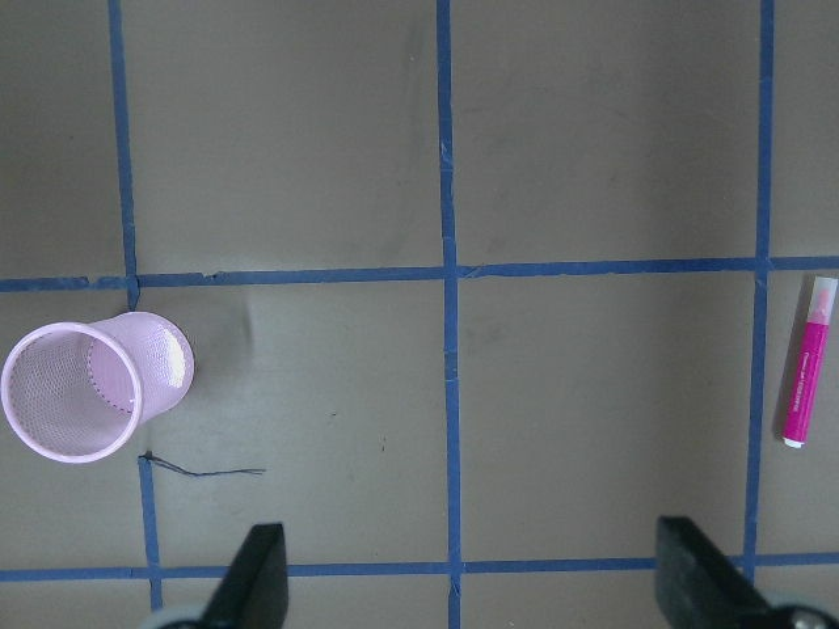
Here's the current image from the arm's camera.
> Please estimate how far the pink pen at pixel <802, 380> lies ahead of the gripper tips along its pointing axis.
approximately 12.2 in
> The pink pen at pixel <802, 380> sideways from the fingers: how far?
right: 11.0 in
